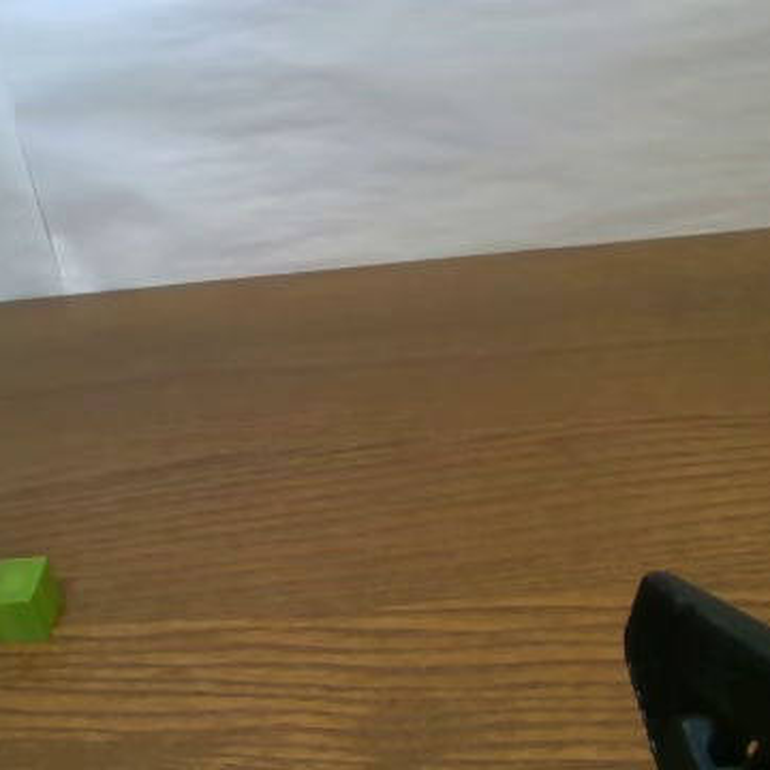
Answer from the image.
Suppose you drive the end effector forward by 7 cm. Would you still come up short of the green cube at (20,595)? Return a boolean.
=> true
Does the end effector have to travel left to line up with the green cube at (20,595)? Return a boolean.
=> true
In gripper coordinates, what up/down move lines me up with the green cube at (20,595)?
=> down by 15.6 cm
